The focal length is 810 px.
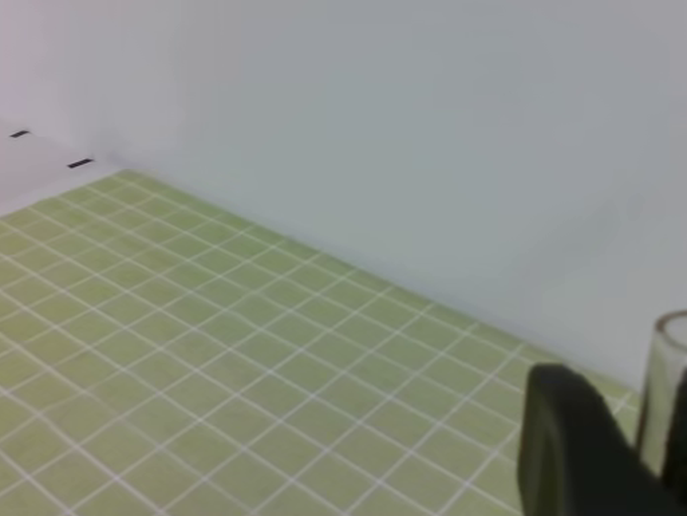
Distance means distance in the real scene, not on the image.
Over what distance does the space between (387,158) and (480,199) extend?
99 millimetres

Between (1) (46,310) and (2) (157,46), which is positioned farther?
(2) (157,46)

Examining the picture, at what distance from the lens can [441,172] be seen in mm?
726

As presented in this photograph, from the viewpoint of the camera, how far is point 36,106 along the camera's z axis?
1.113 metres

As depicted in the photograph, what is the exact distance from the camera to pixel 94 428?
60.9 cm

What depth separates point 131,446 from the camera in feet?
1.948

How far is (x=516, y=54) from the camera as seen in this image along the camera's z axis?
2.090 feet

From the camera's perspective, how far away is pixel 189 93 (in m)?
0.899

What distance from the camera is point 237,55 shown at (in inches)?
32.63

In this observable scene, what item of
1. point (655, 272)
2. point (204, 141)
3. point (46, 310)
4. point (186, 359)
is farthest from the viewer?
point (204, 141)

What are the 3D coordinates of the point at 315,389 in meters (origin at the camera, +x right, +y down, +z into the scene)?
(-0.023, 0.107, 0.659)

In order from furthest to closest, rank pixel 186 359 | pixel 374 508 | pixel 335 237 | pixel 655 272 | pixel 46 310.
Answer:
pixel 335 237, pixel 46 310, pixel 186 359, pixel 655 272, pixel 374 508

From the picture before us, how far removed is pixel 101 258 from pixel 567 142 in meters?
0.471

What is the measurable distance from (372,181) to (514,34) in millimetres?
205

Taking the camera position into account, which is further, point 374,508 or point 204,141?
point 204,141

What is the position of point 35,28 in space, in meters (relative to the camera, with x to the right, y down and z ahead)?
(-0.396, -0.294, 1.039)

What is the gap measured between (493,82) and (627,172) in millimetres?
126

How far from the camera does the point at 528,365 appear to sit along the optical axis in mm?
701

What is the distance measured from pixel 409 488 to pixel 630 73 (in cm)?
33.1

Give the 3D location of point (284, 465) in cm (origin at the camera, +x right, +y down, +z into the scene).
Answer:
(-4.2, 14.9, 58.4)

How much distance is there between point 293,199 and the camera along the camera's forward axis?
0.859m

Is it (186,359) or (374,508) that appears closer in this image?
(374,508)

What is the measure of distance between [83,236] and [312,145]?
10.67 inches
